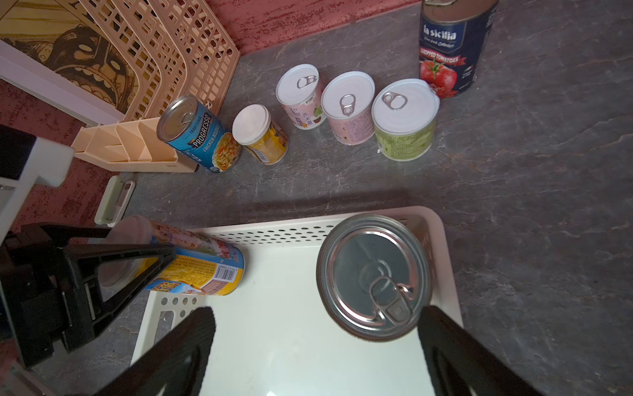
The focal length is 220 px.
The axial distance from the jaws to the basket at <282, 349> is 0.104 m.
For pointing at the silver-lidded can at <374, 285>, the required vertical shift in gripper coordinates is down.
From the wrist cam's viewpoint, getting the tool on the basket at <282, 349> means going down.
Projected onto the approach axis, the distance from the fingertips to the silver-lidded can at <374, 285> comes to 0.059 m.
